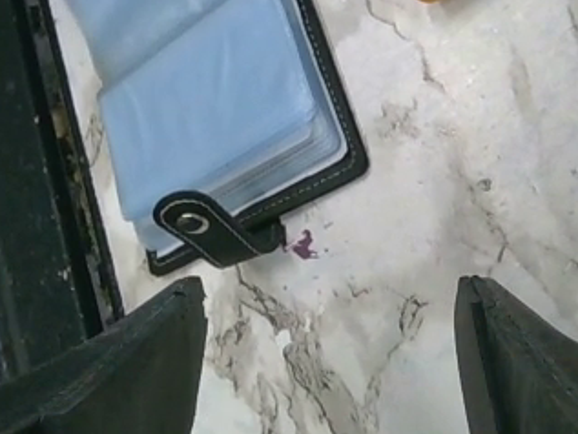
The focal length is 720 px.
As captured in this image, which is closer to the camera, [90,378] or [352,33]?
[90,378]

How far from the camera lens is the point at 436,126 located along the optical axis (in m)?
0.22

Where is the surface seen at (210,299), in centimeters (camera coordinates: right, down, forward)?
(-2.9, 3.1, 27.2)

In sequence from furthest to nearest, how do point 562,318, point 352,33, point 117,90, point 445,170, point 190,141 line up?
1. point 117,90
2. point 190,141
3. point 352,33
4. point 445,170
5. point 562,318

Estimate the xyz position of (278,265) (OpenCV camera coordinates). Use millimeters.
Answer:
(-3, 17, 254)

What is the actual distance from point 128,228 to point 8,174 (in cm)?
8.9

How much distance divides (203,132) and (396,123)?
0.240 ft

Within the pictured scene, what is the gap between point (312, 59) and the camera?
0.24 meters

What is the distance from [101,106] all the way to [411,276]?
150 mm

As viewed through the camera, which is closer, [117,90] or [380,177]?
[380,177]

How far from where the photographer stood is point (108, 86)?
0.975ft

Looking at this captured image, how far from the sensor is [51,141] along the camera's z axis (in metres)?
0.34

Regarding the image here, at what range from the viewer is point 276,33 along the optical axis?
243 millimetres

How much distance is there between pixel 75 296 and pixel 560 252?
0.695ft

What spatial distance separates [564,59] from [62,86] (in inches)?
8.87

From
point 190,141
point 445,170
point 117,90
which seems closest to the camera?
point 445,170

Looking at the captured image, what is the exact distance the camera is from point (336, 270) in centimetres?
23.9

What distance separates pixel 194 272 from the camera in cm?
27.7

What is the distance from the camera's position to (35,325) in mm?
336

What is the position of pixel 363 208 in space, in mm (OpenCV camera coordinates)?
(25, -3, 233)

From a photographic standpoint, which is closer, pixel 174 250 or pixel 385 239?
pixel 385 239

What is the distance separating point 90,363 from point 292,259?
0.497 ft

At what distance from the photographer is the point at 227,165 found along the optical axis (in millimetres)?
253
